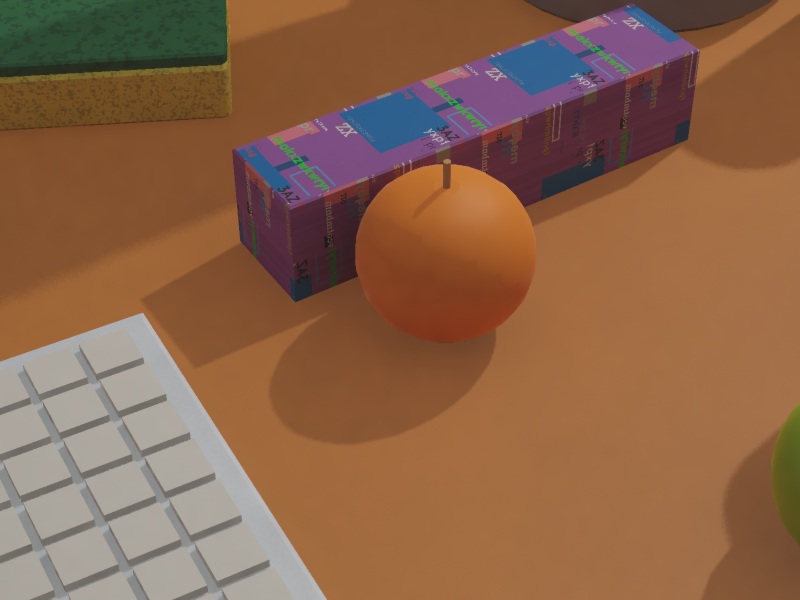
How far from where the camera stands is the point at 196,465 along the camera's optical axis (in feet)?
1.60

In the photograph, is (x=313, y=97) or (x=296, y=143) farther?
(x=313, y=97)

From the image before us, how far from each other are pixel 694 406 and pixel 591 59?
148 millimetres

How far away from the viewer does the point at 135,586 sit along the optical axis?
45.8cm

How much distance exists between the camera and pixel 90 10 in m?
0.66

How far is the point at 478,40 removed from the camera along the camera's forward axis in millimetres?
696

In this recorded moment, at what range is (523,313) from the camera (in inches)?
22.22

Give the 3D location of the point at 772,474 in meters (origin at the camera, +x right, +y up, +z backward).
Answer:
(0.107, -0.050, -0.470)

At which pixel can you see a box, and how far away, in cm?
(473, 118), 57.9 cm

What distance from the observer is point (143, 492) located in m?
0.48

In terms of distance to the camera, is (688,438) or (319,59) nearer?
(688,438)

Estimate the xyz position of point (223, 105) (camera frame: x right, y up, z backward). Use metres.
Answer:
(-0.070, 0.077, -0.647)

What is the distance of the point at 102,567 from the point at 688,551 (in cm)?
17.1

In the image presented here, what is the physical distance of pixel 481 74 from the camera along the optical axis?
1.967 feet

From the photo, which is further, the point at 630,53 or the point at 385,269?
the point at 630,53

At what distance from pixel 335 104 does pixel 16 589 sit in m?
0.27

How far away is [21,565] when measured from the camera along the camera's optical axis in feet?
1.51

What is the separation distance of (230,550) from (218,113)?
23.7 cm
